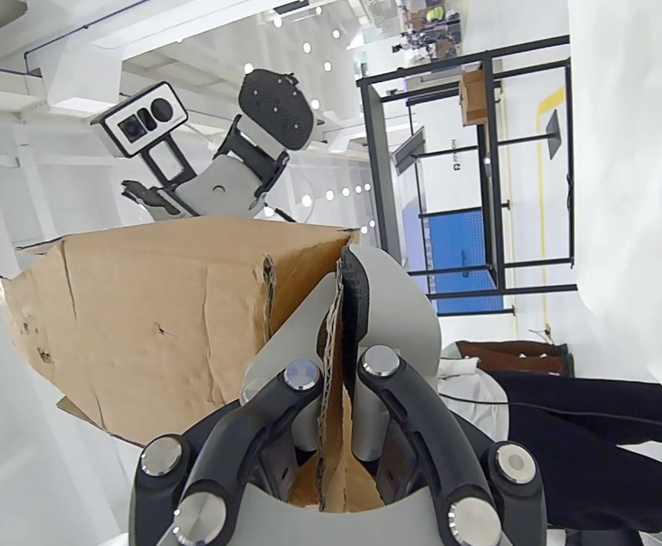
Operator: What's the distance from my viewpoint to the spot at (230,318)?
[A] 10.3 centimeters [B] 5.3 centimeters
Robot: [A] 10.3 centimeters
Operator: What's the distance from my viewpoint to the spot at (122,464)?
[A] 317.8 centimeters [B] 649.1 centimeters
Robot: [A] 317.8 centimeters
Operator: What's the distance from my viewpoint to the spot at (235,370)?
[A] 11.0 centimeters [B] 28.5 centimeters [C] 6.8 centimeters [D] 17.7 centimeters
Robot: [A] 11.0 centimeters
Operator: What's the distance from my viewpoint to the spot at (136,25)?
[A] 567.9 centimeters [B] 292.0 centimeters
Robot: [B] 292.0 centimeters
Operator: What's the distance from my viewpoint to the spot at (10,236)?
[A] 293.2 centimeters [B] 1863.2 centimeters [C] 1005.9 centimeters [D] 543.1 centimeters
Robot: [A] 293.2 centimeters
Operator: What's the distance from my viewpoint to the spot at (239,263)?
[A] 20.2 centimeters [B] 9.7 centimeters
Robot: [B] 9.7 centimeters
